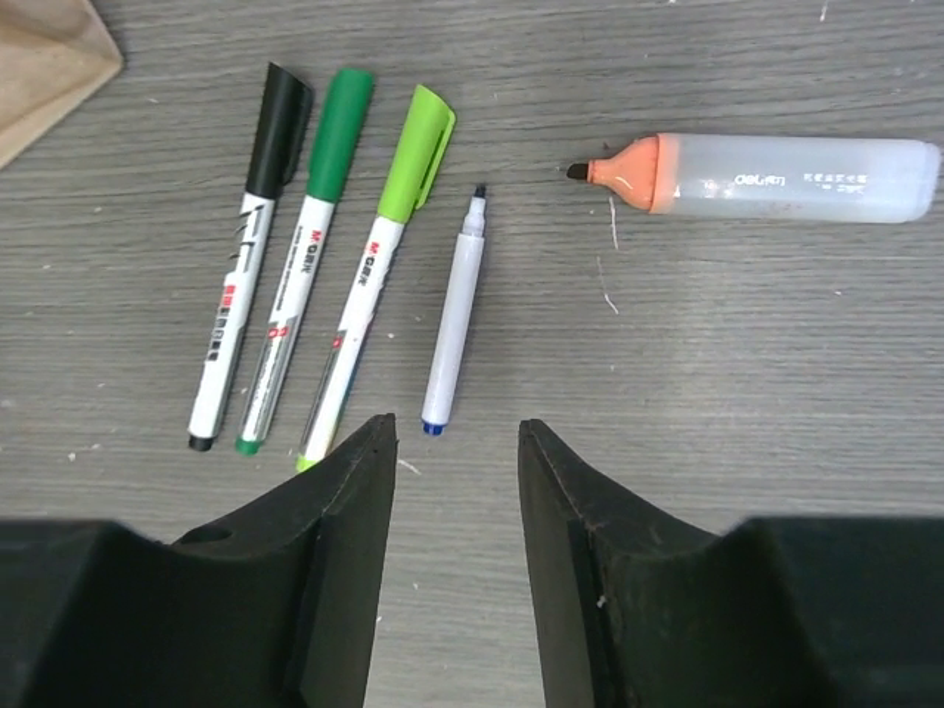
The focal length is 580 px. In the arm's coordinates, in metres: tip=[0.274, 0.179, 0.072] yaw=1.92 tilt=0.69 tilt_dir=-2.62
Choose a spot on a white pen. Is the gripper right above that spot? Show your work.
White pen: pixel (469, 244)
Where the gripper would land: (482, 378)
Offset right in the image ≈ -0.003 m
Offset up in the image ≈ 0.047 m
Image right, in the arm's axes = (cos(yaw), sin(yaw)) = (cos(1.92), sin(1.92)) = (-0.342, 0.940)
Image up, in the arm's axes = (-sin(yaw), cos(yaw)) = (-0.940, -0.342)
Move = offset right · image right + offset up · image up = -0.003 · (-0.342, 0.940) + 0.047 · (-0.940, -0.342) = (-0.043, -0.019) m
Goal = tip + move = (0.274, 0.179) + (-0.043, -0.019) = (0.231, 0.160) m
Distance to move = √((-0.043)² + (-0.019)²) = 0.047 m
Lined up (within 0.02 m)? 0.047 ≥ 0.02, so no
